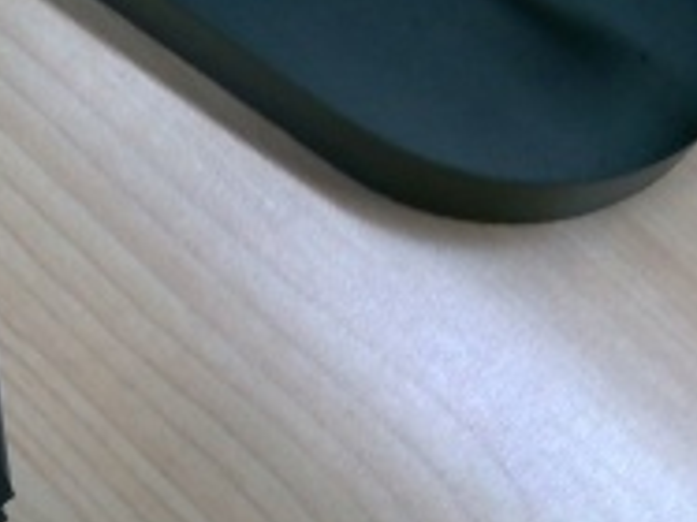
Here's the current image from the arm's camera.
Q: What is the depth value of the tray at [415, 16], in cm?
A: 24 cm, roughly.
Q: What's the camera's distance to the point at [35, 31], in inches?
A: About 9 in.
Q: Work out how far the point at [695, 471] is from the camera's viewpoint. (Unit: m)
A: Depth: 0.20 m.
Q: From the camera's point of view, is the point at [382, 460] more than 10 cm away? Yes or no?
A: Yes.
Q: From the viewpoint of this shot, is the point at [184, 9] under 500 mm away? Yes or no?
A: Yes.
